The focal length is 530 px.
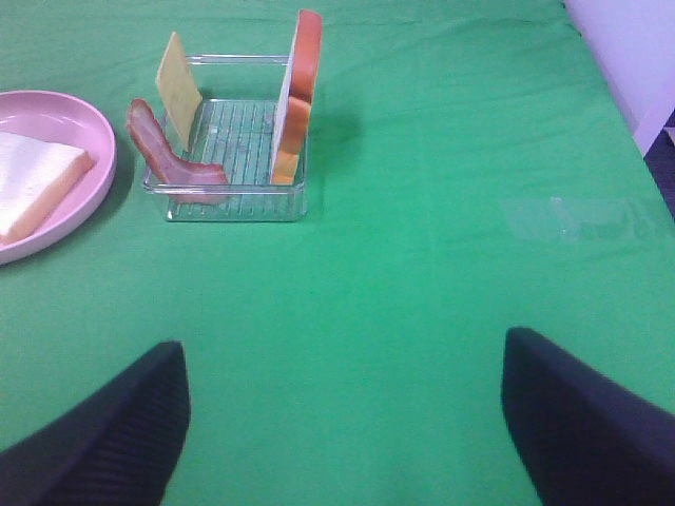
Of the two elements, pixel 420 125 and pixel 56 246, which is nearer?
pixel 56 246

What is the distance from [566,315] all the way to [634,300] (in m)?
0.058

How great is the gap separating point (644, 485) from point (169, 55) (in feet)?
1.628

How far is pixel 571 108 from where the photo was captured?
0.569 m

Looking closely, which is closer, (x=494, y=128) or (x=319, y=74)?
(x=494, y=128)

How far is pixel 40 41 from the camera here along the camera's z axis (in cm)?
63.1

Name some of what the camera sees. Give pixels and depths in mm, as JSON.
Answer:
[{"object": "bacon strip", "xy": [159, 142], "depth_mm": 450}, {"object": "cheese slice", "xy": [180, 74], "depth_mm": 514}]

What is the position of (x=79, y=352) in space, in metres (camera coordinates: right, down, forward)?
(-0.184, 0.084, 0.380)

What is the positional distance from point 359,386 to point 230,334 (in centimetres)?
10.2

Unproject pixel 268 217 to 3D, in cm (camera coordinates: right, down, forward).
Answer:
(-6.1, -1.5, 46.3)

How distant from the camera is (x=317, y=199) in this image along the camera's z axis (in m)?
0.479

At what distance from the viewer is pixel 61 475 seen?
0.245ft

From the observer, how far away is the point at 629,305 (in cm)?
41.3

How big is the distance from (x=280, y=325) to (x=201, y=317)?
6.0cm

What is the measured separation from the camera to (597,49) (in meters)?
0.689

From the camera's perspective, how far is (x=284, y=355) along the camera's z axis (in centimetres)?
38.1

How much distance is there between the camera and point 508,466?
0.335 m

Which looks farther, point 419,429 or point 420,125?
point 420,125
